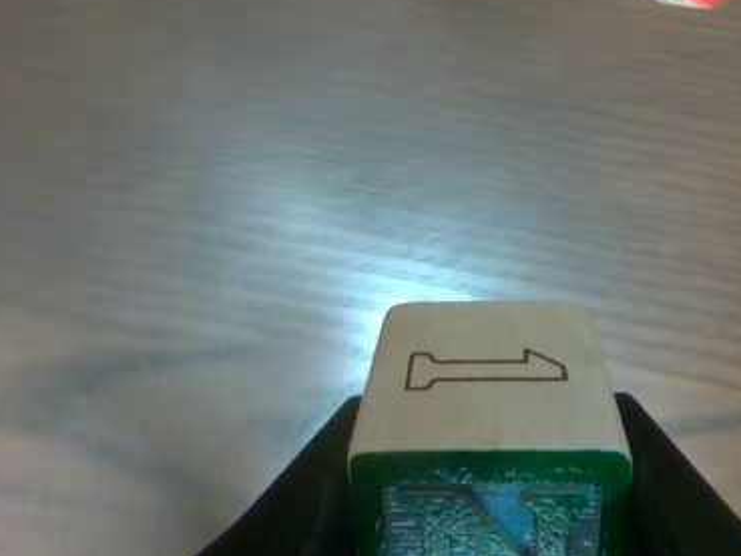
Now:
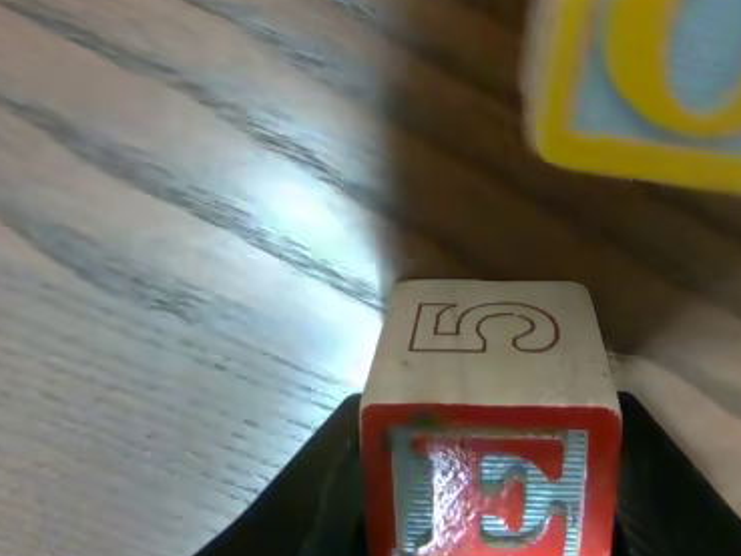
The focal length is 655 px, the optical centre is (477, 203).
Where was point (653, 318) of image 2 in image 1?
out of view
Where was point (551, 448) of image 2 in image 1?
moved
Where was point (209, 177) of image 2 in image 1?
out of view
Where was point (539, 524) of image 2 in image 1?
out of view
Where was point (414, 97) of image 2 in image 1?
out of view
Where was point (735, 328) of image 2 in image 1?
out of view
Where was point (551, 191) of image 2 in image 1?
out of view
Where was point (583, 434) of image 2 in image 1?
moved
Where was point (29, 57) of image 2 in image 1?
out of view
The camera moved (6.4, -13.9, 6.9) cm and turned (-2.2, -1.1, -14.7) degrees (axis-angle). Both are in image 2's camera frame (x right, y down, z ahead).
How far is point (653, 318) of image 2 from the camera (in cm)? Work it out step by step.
In image 1: out of view, so can't triangulate
Depth by eye ≈ 10.3 cm
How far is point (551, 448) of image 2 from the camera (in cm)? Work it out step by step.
In image 1: it moved, so can't triangulate
Depth by eye ≈ 7.2 cm
